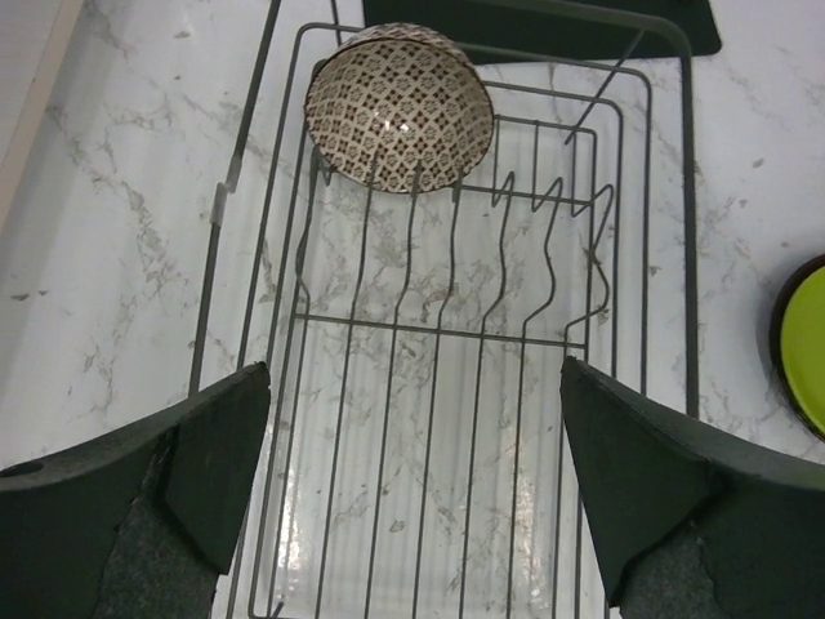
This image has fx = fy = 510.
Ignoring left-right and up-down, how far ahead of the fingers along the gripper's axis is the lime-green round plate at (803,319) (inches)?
Approx. 6.1 inches.
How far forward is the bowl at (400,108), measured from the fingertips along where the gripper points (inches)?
It's 8.9 inches.
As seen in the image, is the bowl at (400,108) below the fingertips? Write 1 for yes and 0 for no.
0.
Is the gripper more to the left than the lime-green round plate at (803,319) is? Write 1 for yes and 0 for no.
1
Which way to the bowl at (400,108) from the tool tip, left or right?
My answer: left.
